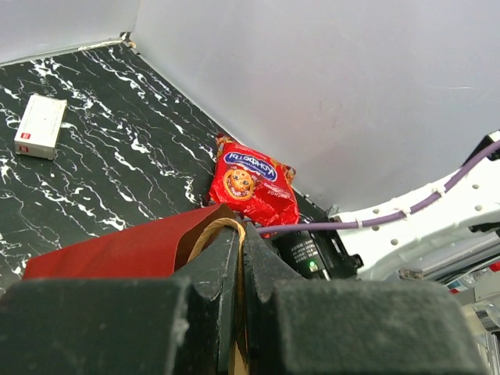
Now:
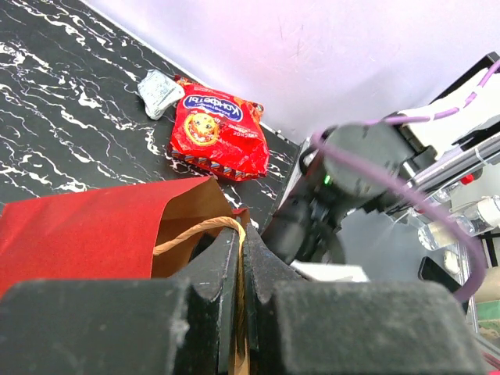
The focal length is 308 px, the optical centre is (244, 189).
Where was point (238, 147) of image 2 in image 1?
[270, 205]
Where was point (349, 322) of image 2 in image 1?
on the gripper
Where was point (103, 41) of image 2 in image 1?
[159, 97]
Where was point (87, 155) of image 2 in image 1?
[131, 195]
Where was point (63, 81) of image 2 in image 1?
[121, 127]
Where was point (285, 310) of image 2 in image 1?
on the gripper
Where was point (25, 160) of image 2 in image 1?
[77, 192]
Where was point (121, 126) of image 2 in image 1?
[164, 173]
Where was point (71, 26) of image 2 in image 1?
[135, 82]
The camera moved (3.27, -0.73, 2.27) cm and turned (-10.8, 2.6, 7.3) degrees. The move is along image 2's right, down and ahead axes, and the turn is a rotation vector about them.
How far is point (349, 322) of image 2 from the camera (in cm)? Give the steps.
Match in image 1: it moves with the camera, so can't triangulate
Depth by eye ≈ 3.0 cm
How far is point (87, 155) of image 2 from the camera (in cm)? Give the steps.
Match in image 1: (131, 195)
Lens distortion: small
Corrected for the turn = (131, 195) rotated by (10.8, -2.6, -7.3) degrees = (112, 152)
Shift in x = 112 - 87 = 25 px
Pixels from centre = 112 - 244 = -132 px
Depth = (focal length * move right - pixels from centre * move ahead) / shift = (308 * 3.27 - (-132) * 2.27) / 25 = (1007.16 - (-299.64)) / 25 = 1306.8 / 25 = 52.3 cm
